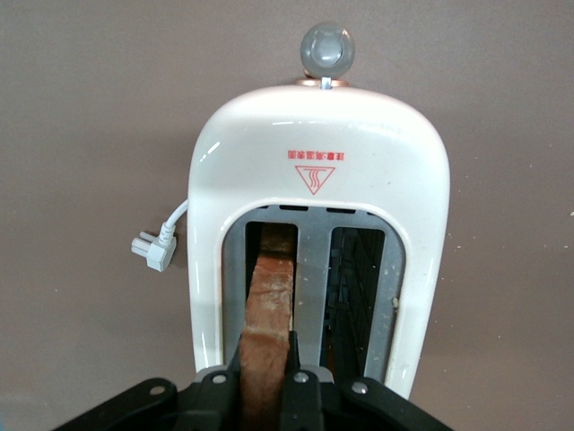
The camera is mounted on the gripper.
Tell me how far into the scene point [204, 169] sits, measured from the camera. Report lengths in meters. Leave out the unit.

0.155

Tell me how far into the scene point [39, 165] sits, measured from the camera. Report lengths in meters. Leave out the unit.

0.328

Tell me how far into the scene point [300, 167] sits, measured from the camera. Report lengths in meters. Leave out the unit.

0.151

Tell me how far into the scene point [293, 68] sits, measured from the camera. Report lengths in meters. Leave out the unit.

0.288

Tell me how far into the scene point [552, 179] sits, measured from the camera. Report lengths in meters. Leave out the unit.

0.307

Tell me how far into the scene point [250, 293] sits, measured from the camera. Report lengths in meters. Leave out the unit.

0.149

